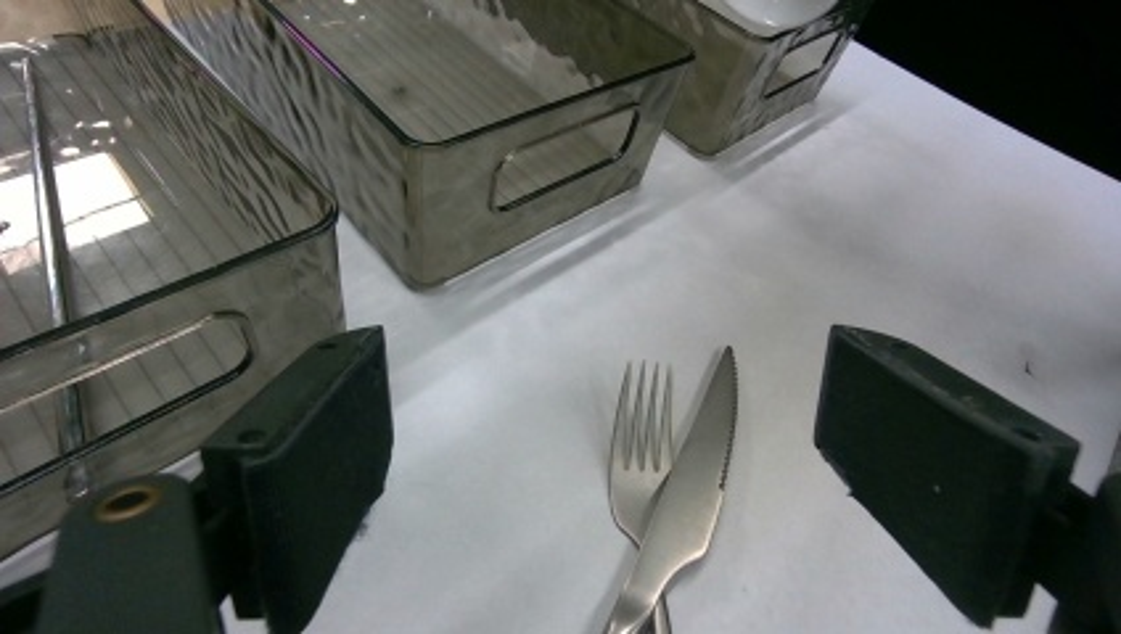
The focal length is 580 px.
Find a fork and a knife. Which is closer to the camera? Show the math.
Fork: at (643, 429), depth ≈ 22.6 cm
Knife: at (686, 511), depth ≈ 20.1 cm
Compare the depths: 20.1 < 22.6
Closer to the camera: knife
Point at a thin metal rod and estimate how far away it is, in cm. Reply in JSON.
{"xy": [51, 228], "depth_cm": 22.3}
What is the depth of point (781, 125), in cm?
39.0
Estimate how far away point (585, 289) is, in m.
0.264
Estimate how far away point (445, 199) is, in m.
0.210
